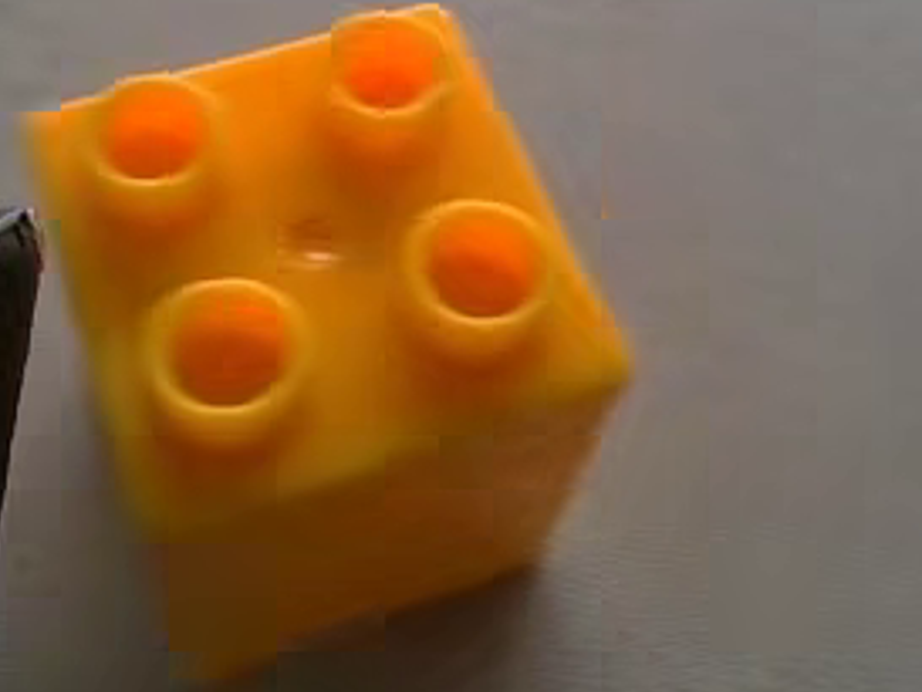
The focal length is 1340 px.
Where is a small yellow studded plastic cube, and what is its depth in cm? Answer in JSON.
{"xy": [329, 329], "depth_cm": 9.2}
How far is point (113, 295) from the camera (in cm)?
9.2
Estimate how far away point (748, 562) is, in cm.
11.6
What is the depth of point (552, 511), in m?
0.110
